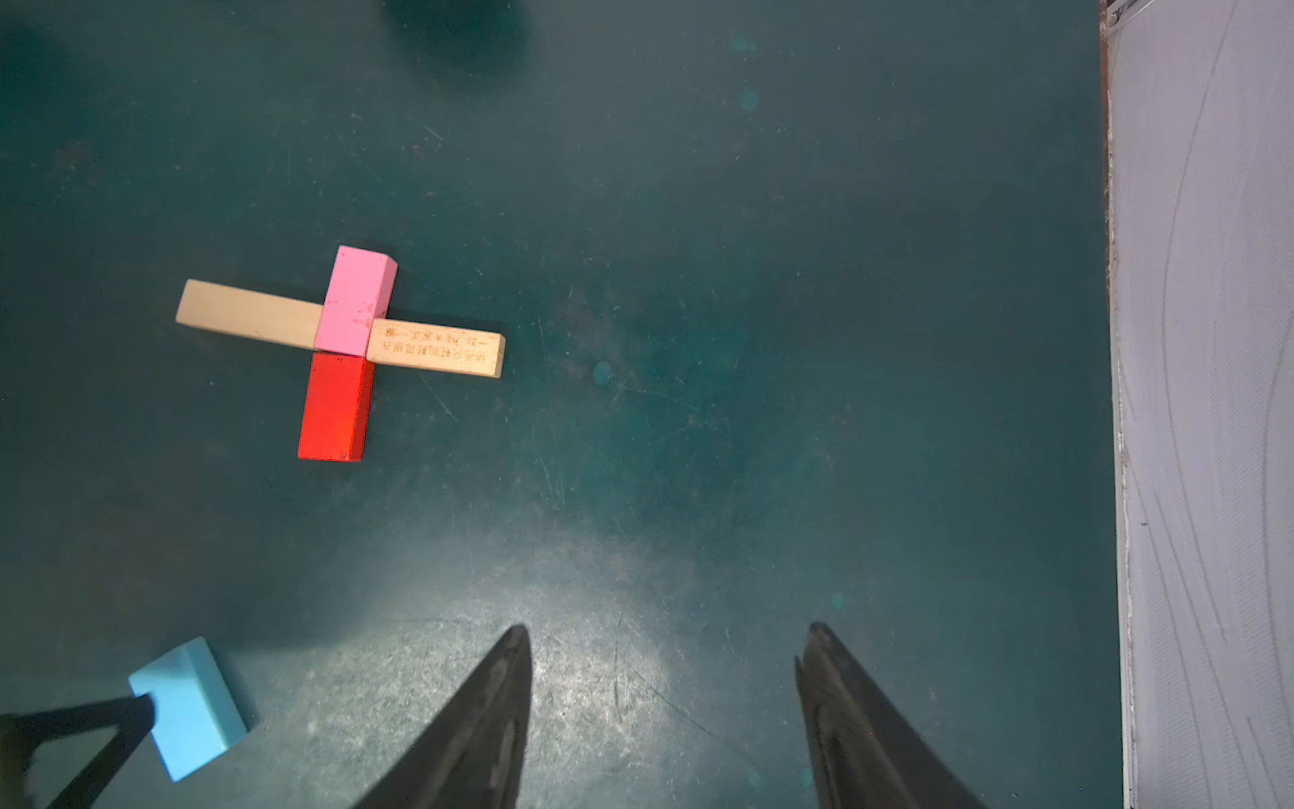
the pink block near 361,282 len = 63 mm
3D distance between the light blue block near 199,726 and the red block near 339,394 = 180 mm
